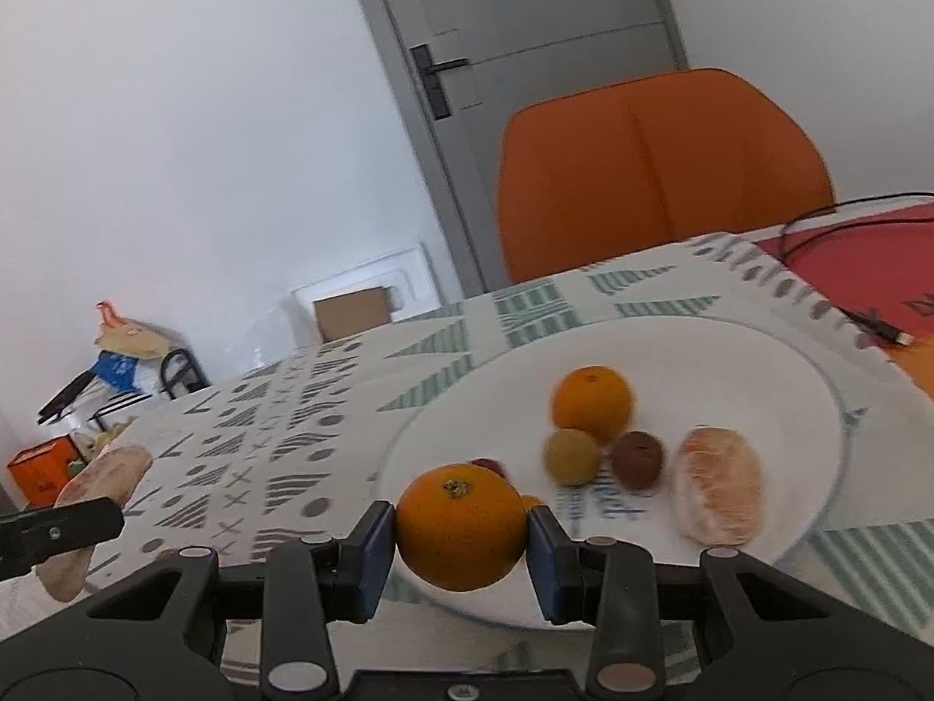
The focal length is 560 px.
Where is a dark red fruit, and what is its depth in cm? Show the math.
Position in the image: (637, 460)
Opposite edges: (627, 489), (644, 432)
Size in the image = √((644 - 627)² + (489 - 432)²) = 59 px
True size ≈ 2.6 cm
Depth = focal length · true size / size in the image = 560 · 2.6 / 59 = 24.7 cm
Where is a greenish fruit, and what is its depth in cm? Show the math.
Position in the image: (572, 457)
Opposite edges: (542, 458), (603, 458)
Size in the image = 603 - 542 = 61 px
True size ≈ 2.8 cm
Depth = focal length · true size / size in the image = 560 · 2.8 / 61 = 25.7 cm
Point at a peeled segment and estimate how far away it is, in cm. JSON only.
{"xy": [722, 487], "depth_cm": 20.1}
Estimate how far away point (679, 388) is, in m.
0.275
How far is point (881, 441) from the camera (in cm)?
20.5
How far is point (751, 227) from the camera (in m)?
0.680
